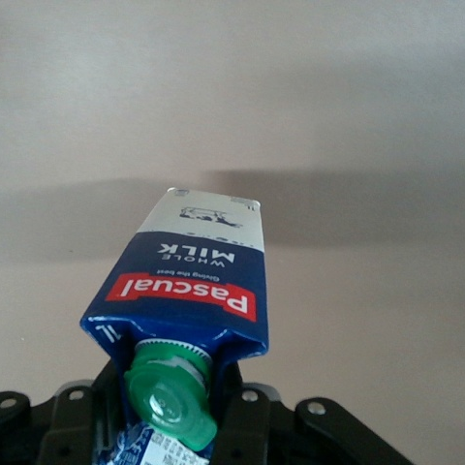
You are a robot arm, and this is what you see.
(1) Ignore everything else; how wide is the round green cap at <169, 377>?
Solution: Roughly 2.7 cm.
(2) From this vantage point, how far off is the round green cap at <169, 377>?
Solution: Roughly 11.9 cm.
